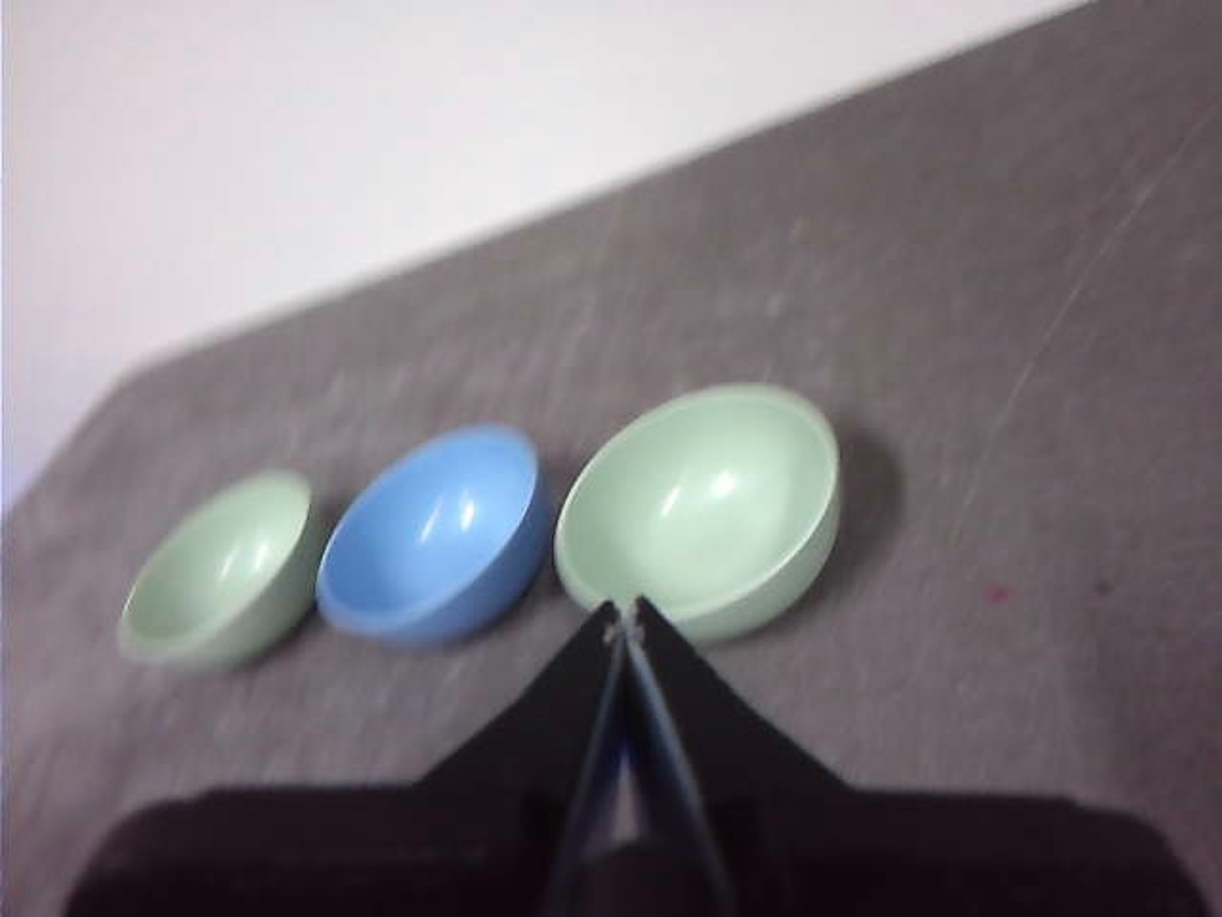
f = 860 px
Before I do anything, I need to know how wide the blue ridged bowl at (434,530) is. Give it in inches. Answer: 5.1 inches
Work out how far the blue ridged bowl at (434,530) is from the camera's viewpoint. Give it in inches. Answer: 20.6 inches
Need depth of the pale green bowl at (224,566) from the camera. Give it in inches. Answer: 22.7 inches
